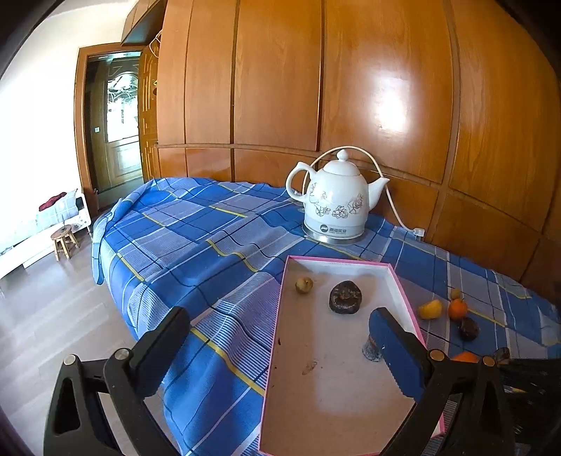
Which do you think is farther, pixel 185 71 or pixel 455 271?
pixel 185 71

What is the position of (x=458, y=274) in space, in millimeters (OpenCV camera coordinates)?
(420, 70, 371)

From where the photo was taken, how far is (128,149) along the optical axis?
10.144ft

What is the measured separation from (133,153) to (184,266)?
14.105ft

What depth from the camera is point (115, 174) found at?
10.010ft

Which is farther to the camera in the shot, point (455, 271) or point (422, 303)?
point (455, 271)

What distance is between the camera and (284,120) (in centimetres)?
62.2

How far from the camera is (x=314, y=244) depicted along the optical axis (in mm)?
457

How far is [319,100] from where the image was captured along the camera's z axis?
1.732 feet

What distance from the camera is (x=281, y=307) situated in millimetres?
285

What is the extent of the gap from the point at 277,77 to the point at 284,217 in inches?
19.02

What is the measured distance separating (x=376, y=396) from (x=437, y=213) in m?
0.50

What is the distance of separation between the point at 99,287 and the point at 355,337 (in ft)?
4.63

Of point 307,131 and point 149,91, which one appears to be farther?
point 149,91

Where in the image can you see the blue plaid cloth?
[196,242]

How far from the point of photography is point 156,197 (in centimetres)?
69.2

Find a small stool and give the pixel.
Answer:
[61,237]

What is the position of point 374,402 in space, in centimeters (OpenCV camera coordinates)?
(10.5, 17.2, 17.2)

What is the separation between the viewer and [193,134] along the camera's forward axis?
90.3 centimetres
